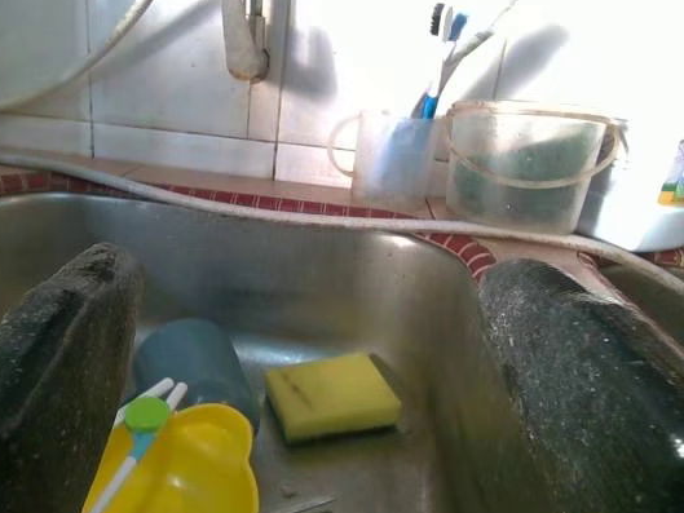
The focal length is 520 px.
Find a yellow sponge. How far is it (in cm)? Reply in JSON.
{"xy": [340, 394], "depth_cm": 41.3}
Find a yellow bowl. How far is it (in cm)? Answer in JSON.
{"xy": [190, 492], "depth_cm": 28.5}
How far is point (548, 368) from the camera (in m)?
0.079
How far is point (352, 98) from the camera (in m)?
0.479
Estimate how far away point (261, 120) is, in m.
0.498
